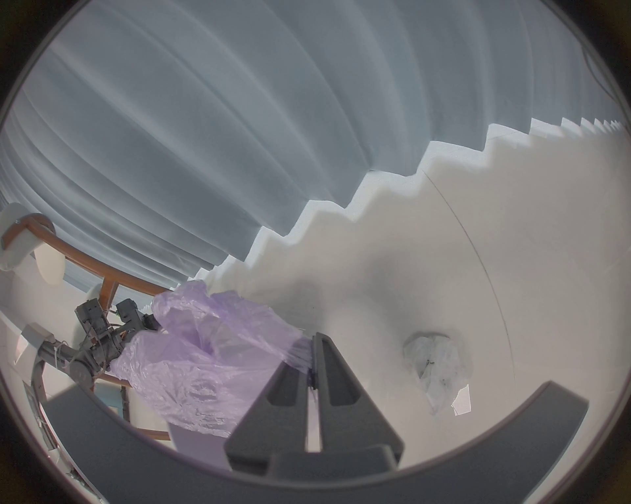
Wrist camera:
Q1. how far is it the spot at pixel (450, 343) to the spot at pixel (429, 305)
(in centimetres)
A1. roughly 7.1 cm

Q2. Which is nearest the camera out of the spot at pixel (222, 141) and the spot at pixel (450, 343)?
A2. the spot at pixel (450, 343)

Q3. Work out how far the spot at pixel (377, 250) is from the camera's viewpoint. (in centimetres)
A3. roughly 34.3 cm

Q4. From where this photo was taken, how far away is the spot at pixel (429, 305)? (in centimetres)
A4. roughly 24.5 cm

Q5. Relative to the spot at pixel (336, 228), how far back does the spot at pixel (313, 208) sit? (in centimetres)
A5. roughly 8.1 cm

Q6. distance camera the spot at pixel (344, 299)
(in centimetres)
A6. roughly 33.8 cm

